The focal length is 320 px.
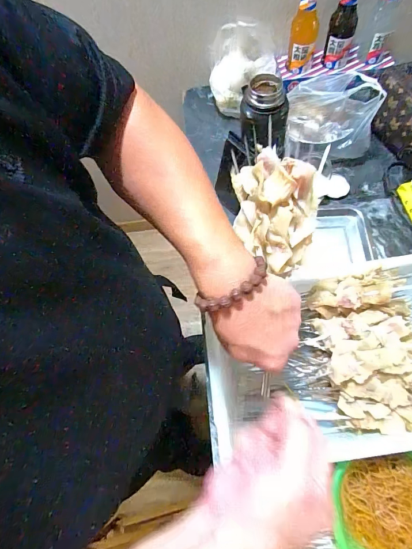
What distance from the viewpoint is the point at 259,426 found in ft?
0.995

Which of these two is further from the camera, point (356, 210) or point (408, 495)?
point (356, 210)

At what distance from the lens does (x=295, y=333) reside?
34.1 cm

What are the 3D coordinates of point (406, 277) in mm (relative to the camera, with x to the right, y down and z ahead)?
(346, 4, 532)

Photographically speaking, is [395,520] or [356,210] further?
[356,210]

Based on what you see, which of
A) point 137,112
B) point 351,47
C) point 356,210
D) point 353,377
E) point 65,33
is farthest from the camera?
point 351,47

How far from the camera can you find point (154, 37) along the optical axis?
2.482ft

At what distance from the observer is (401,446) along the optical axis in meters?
0.456

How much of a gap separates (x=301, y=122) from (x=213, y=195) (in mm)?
521

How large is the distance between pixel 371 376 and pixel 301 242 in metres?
0.276

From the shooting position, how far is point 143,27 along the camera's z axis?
73.8 centimetres

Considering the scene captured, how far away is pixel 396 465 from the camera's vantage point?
0.510 metres

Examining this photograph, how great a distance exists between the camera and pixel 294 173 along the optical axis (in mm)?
323

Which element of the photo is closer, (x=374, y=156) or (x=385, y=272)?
(x=385, y=272)

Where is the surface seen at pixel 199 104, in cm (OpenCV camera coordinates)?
(-1.8, -48.8, 87.6)

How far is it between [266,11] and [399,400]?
0.810 meters

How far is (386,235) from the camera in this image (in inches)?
26.04

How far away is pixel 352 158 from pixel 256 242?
1.628 ft

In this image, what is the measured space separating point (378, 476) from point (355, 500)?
5.1cm

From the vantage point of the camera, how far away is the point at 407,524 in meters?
0.484

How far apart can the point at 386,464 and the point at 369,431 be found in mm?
73

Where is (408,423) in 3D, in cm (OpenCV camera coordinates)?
(29.3, 21.2, 46.6)

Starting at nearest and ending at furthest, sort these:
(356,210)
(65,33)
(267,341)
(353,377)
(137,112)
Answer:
(65,33) → (137,112) → (267,341) → (353,377) → (356,210)
